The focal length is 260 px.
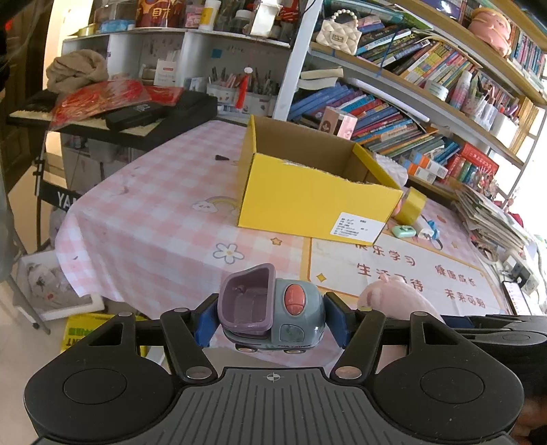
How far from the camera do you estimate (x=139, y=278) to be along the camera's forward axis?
1.153 feet

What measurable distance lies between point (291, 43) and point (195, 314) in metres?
0.783

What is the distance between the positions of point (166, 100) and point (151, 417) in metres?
0.818

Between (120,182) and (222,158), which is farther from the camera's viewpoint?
(222,158)

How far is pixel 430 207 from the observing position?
705 mm

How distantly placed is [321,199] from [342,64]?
659 mm

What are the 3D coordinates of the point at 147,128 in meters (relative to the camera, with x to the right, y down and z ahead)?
(-0.327, -0.276, 0.557)

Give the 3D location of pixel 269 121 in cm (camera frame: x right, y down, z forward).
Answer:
(-1.2, -22.9, 47.3)

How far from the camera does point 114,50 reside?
71.0 centimetres

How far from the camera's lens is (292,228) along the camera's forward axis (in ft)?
1.261

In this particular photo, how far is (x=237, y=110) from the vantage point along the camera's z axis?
83.9 cm

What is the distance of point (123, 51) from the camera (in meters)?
0.764

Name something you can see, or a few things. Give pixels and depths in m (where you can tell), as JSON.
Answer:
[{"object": "open yellow cardboard box", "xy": [318, 192], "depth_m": 0.346}, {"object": "keyboard", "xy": [35, 117]}, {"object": "pink checked tablecloth", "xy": [154, 219], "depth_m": 0.337}]

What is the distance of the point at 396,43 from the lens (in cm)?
57.5

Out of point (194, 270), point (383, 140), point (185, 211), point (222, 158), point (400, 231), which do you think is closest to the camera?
point (194, 270)

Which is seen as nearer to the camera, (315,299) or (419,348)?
(419,348)

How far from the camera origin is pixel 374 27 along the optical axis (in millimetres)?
558

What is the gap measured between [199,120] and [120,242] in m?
0.524
